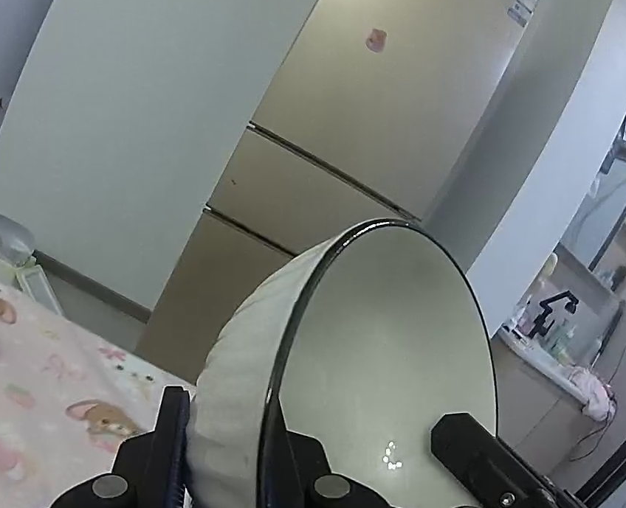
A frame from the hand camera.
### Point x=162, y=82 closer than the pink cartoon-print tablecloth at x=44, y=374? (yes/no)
No.

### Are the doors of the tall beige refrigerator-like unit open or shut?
They look shut

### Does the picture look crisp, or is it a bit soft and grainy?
A bit soft and grainy

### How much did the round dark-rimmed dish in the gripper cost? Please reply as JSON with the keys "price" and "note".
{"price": null, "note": "The photo doesn't show what the dish cost, so I can't tell."}

